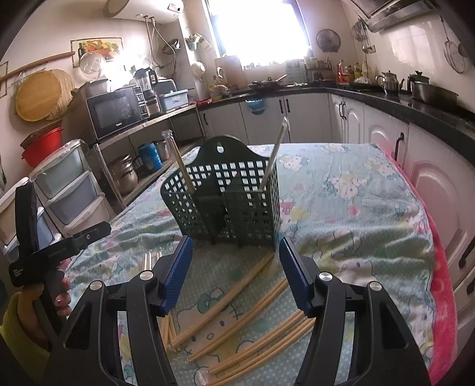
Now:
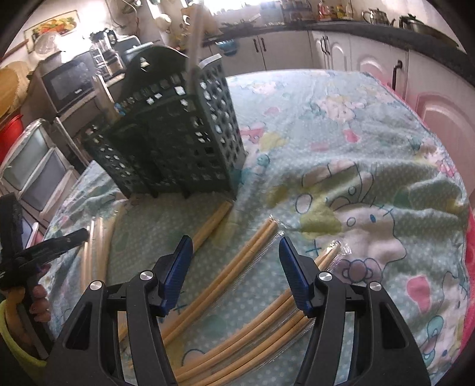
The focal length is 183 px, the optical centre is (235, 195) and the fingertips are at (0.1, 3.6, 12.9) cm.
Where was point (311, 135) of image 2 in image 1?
[325, 210]
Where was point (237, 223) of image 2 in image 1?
[277, 266]
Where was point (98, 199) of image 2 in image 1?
[156, 237]
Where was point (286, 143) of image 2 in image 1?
[308, 216]
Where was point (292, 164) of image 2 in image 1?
[312, 231]
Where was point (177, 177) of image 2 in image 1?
[237, 234]
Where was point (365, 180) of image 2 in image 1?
[356, 242]
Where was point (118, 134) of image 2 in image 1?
[201, 198]
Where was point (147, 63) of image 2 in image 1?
[222, 147]
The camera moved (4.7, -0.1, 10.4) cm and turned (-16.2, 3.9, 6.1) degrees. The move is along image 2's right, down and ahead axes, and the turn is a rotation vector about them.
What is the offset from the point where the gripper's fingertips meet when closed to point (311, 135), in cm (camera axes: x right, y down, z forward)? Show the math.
Same point in image 1: (325, 210)
Lens distortion: too large to triangulate
Depth ≈ 21.1 cm
Right of the camera ≈ 9.7 cm
Down from the camera ≈ -7.6 cm
From the fingertips = (right, down, depth) − fingertips = (9.7, -7.6, 21.1) − (0.1, 3.6, 12.9) = (9.6, -11.2, 8.2) cm
Between the fingers? no
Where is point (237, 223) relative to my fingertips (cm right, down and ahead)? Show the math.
Same point in image 1: (277, 266)
Lens distortion: too large to triangulate
Depth ≈ 15.7 cm
Right of the camera = (x − centre x) × depth ÷ focal length = (237 − 235) × 15.7 ÷ 183 = 0.2 cm
Down from the camera = (y − centre y) × depth ÷ focal length = (223 − 195) × 15.7 ÷ 183 = 2.4 cm
From the fingertips = (right, down, depth) − fingertips = (0.2, 2.4, 15.7) − (0.1, 3.6, 12.9) = (0.1, -1.2, 2.8) cm
Between the fingers? no
